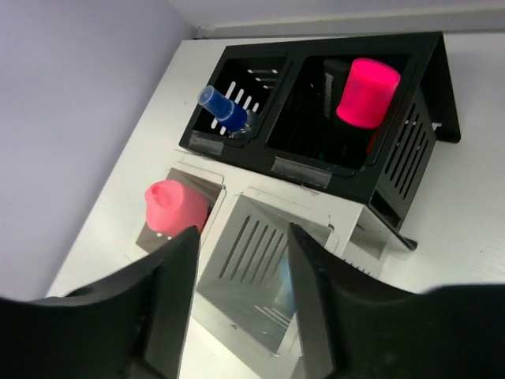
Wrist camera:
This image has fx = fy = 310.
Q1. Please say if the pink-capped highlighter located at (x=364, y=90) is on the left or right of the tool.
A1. Looks like right.

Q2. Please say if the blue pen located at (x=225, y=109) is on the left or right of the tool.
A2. Looks like left.

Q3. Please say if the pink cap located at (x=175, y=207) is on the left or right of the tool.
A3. Looks like left.

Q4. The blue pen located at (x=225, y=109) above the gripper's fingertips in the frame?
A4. Yes.

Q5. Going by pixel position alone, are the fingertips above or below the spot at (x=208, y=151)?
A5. In the frame, the fingertips are below the spot at (x=208, y=151).

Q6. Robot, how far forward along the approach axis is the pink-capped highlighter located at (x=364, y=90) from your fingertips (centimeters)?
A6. 6.5 cm or so.

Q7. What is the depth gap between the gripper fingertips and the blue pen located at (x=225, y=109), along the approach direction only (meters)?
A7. Still 0.129 m.

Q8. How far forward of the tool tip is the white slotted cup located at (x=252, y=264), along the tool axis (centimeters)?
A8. Roughly 3.3 cm.

